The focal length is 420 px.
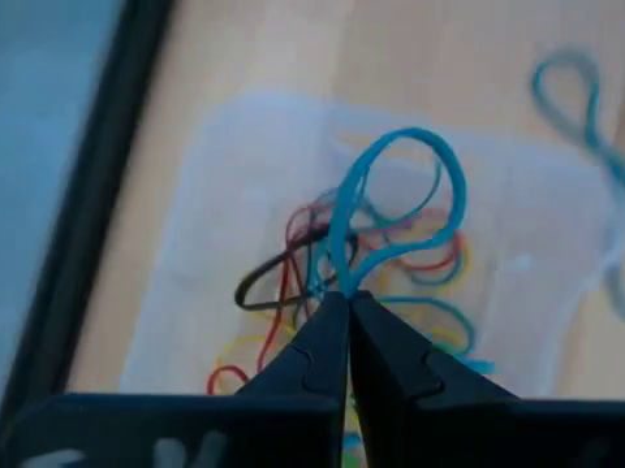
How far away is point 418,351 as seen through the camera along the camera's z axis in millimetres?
72

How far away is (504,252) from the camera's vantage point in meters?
0.203

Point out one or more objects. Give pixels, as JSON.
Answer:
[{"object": "blue rubber band", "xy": [392, 195]}]

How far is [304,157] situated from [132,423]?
196 millimetres

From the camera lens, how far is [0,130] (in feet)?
0.821

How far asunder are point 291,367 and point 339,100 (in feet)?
0.603

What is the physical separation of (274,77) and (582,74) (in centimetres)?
15.7

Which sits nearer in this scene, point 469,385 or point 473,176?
point 469,385

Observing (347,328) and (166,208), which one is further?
(166,208)

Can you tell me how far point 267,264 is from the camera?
21.7 centimetres

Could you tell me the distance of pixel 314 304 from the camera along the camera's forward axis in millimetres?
210

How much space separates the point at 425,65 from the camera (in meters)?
0.220

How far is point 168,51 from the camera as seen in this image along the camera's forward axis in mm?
242

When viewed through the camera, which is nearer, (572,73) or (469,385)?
(469,385)

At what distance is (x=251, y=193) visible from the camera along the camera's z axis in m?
0.224

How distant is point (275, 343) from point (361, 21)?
6.97 inches

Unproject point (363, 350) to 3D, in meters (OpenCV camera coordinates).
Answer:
(0.010, 0.022, 0.080)

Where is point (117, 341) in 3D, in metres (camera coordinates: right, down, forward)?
(-0.104, 0.058, 0.224)
